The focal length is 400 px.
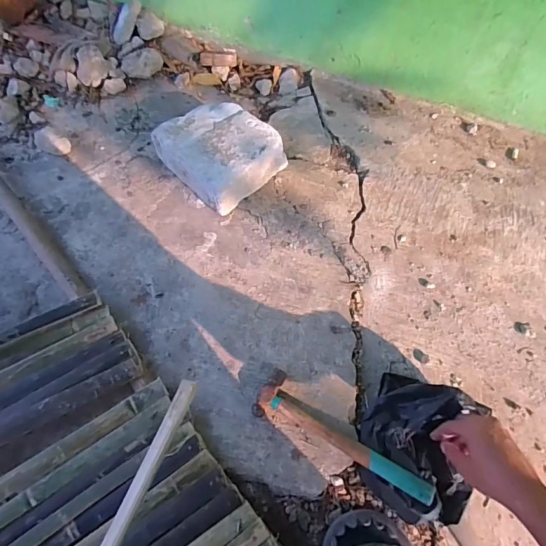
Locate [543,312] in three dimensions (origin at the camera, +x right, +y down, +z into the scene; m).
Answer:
(0.495, 0.073, 0.729)

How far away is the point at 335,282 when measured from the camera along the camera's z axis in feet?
2.473

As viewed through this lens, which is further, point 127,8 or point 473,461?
point 127,8

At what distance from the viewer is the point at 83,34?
1095 millimetres

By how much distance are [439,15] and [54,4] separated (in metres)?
1.076

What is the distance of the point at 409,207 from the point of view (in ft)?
2.701

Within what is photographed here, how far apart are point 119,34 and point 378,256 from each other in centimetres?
92.1

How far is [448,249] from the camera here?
0.784 metres

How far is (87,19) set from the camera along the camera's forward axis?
115.0 cm

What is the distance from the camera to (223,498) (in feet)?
1.859

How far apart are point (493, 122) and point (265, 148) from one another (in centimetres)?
54.3

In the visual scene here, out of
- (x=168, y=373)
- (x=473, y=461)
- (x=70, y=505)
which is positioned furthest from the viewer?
(x=168, y=373)

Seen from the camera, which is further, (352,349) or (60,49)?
(60,49)

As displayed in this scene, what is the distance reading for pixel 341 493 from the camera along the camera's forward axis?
1.947ft

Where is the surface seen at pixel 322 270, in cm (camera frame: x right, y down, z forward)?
(9.5, -0.4, 76.5)

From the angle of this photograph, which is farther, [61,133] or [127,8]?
[127,8]

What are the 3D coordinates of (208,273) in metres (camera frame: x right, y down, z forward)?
(-0.125, 0.001, 0.771)

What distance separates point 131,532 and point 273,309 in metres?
0.392

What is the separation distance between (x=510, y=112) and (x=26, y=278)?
3.549 feet

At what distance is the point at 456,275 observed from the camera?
0.761 meters

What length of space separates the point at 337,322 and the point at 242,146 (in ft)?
1.274

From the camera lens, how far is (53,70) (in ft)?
3.438

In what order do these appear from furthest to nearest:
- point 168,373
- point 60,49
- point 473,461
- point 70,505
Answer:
point 60,49
point 168,373
point 70,505
point 473,461
